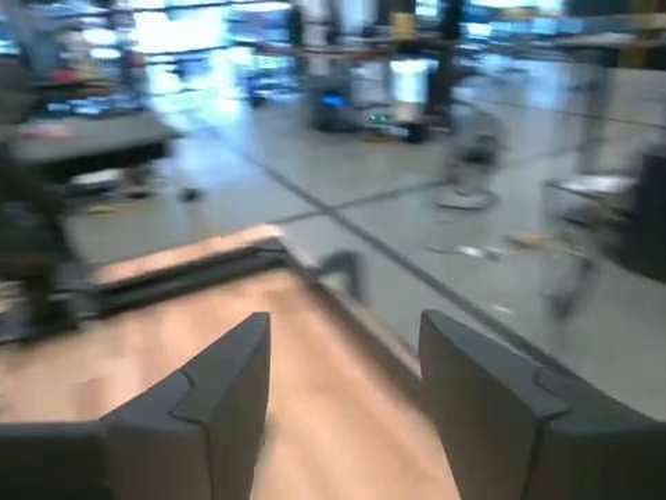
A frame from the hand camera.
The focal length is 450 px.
(1) Camera-wise, point (604, 235) or point (644, 34), which is closer?
Solution: Point (644, 34), it seems.
(2) Need to know if point (319, 279) is further from the camera than point (139, 234).
Solution: No.
(3) Ranking point (204, 189) and point (197, 306) by distance from the camera, which comes out farther?
Solution: Point (204, 189), it's more distant.
(4) Any idea how far point (319, 279) is from point (287, 127)?
Solution: Around 5.25 metres, point to point.
(5) Please verify whether the lens is less than 9.5 metres from point (287, 127).
Solution: Yes.
